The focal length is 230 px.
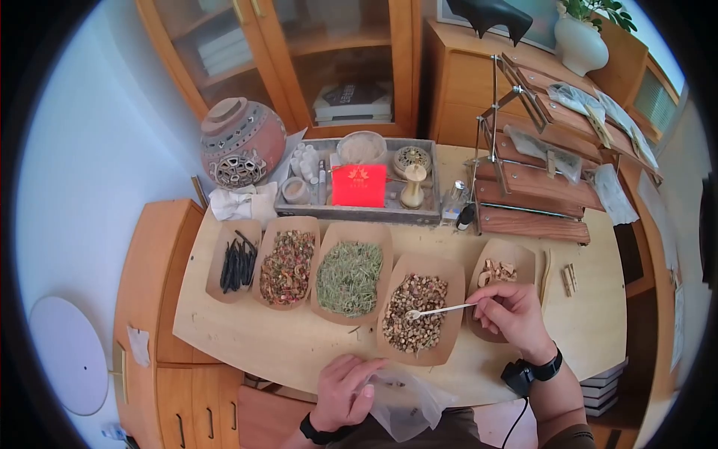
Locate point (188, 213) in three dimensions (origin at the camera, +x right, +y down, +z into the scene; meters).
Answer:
(-0.622, -0.061, 0.625)

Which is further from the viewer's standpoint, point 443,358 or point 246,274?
point 246,274

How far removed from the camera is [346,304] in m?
0.350

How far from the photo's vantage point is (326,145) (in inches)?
19.51

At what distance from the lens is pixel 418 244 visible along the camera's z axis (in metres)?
0.395

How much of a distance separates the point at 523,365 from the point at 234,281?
0.521 meters

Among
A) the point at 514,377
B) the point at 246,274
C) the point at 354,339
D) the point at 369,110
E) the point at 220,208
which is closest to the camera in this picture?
the point at 514,377

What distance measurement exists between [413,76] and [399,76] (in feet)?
0.125

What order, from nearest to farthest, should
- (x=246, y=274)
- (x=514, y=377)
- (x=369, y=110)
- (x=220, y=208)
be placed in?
(x=514, y=377)
(x=246, y=274)
(x=220, y=208)
(x=369, y=110)

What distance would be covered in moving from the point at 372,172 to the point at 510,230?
0.270 m

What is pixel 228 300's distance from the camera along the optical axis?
0.376 meters

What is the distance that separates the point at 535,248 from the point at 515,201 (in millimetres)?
100

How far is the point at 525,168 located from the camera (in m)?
0.262

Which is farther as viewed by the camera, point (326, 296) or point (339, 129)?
point (339, 129)

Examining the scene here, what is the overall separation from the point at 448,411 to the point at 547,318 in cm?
26.5

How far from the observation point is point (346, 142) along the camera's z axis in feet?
1.482

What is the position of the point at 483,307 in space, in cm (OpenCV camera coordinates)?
(15.6, 10.2, 27.0)

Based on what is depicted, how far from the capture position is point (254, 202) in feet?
1.456

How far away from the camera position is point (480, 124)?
1.109 feet

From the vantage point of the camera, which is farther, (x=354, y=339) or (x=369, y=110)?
(x=369, y=110)

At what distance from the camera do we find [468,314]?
309 mm

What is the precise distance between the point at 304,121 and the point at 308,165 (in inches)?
13.18

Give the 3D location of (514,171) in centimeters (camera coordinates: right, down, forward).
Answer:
(20.2, -8.1, 26.2)
